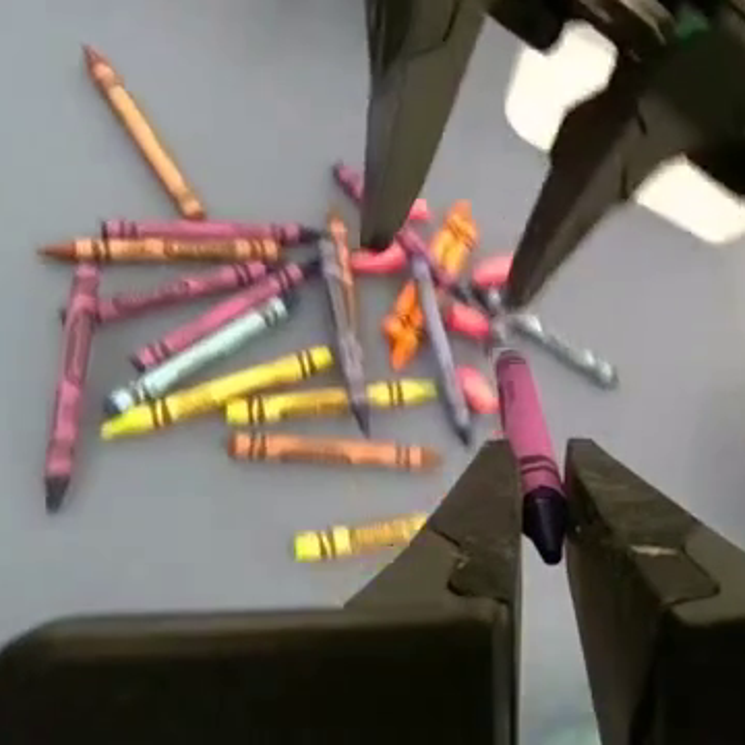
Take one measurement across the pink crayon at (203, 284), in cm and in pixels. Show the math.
Real size ≈ 6.7 cm
Edges: (98, 313), (266, 267)
Size in pixels = √((266 - 98)² + (313 - 267)²) = 174 px
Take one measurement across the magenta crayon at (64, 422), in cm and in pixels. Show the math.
Real size ≈ 9.1 cm
Edges: (51, 512), (89, 264)
Size in pixels = √((89 - 51)² + (512 - 264)²) = 251 px
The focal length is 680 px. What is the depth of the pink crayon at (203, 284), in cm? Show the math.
Depth = focal length × real size / size in pixels = 680 × 6.7 / 174 = 26.2 cm
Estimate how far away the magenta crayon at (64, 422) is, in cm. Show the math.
Depth = focal length × real size / size in pixels = 680 × 9.1 / 251 = 24.7 cm
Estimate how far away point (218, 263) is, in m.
0.289
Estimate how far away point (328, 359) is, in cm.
29.0
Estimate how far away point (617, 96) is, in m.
0.167
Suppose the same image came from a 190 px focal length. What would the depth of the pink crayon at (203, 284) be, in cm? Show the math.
Depth = focal length × real size / size in pixels = 190 × 6.7 / 174 = 7.3 cm
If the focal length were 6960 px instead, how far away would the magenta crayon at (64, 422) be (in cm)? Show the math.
Depth = focal length × real size / size in pixels = 6960 × 9.1 / 251 = 252.3 cm
